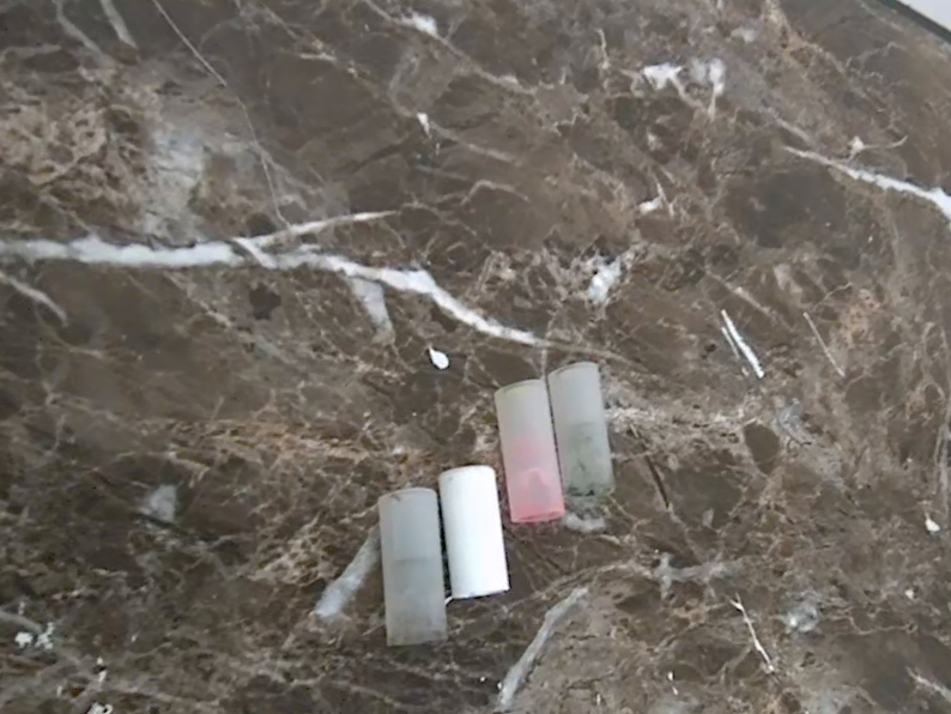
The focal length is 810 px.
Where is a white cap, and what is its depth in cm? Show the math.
Pixel: (468, 486)
Opposite edges: (466, 467), (480, 595)
Span in pixels = sqrt((480 - 466)^2 + (595 - 467)^2) = 129 px
True span: about 3.1 cm
Distance from the camera = focal length * true span / span in pixels = 810 * 3.1 / 129 = 19.5 cm
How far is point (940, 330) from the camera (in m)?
0.34
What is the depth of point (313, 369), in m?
0.21
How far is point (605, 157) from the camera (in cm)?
27.8
